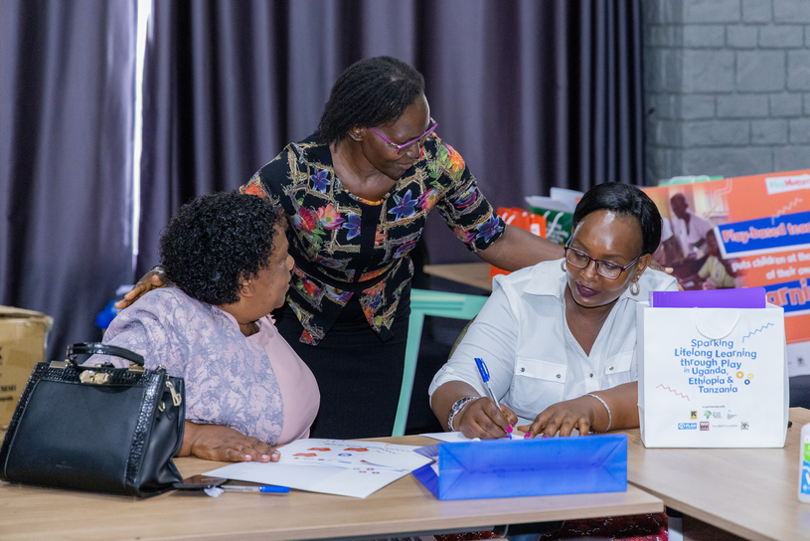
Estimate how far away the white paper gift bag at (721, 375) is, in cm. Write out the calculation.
Edges: (638, 376), (788, 376)
Actual size parallel to the image plane ≈ 27.2 cm
Apparent size = 788 − 638 = 150 px
Focal length ≈ 2230 px
Distance from the camera = focal length × actual size / apparent size = 2230 × 27.2 / 150 = 404.4 cm
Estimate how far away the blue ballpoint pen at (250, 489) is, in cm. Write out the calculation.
Edges: (220, 487), (290, 490)
Actual size parallel to the image plane ≈ 12.0 cm
Apparent size = √((290 − 220)² + (490 − 487)²) = 70 px
Distance from the camera = focal length × actual size / apparent size = 2230 × 12.0 / 70 = 382.3 cm
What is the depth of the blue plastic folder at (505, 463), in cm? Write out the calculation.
Edges: (411, 472), (626, 463)
Actual size parallel to the image plane ≈ 37.1 cm
Apparent size = √((626 − 411)² + (472 − 463)²) = 215 px
Distance from the camera = focal length × actual size / apparent size = 2230 × 37.1 / 215 = 384.8 cm
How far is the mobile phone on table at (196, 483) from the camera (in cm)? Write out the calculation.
Edges: (174, 483), (224, 483)
Actual size parallel to the image plane ≈ 8.6 cm
Apparent size = 224 − 174 = 50 px
Distance from the camera = focal length × actual size / apparent size = 2230 × 8.6 / 50 = 383.6 cm
